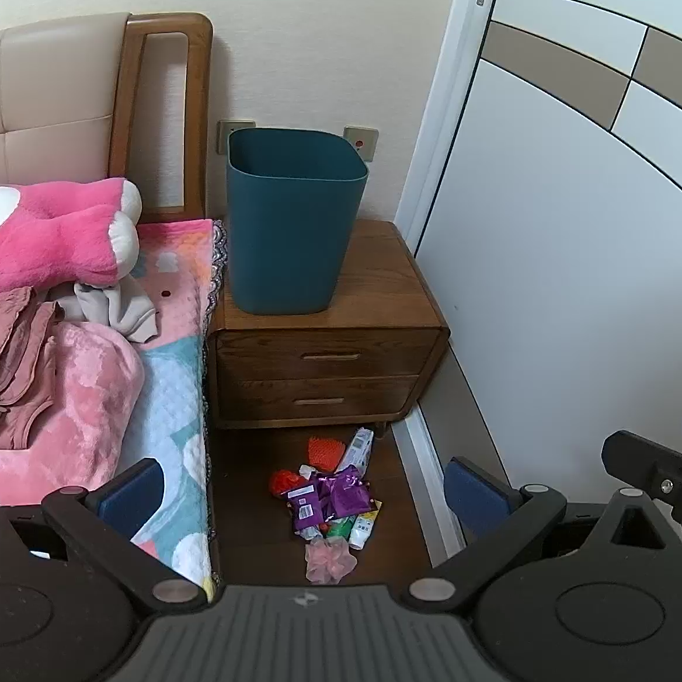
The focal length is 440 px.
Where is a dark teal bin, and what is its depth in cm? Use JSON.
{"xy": [295, 220], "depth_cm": 68.1}
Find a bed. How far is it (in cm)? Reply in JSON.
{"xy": [169, 378], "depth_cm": 68.9}
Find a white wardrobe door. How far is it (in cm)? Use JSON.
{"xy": [572, 261], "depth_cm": 63.3}
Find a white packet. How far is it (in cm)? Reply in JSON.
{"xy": [357, 448], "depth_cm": 120.8}
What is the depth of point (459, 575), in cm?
6.2
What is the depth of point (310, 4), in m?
0.663
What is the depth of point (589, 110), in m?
0.509
